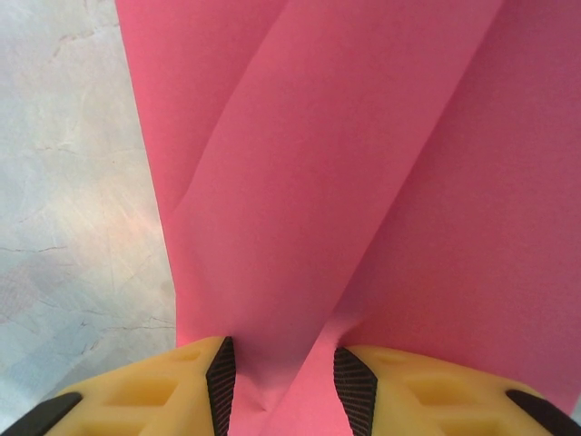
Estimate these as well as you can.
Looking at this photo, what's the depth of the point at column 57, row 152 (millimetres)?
About 100mm from the camera.
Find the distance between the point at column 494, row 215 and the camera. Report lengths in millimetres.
Roughly 62mm from the viewpoint.
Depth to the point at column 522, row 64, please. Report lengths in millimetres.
About 52mm.
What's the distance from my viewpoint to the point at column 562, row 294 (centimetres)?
It's 6.3cm away.
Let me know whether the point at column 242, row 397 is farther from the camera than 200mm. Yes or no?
No
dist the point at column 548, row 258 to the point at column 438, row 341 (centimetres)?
Estimated: 2.7cm.
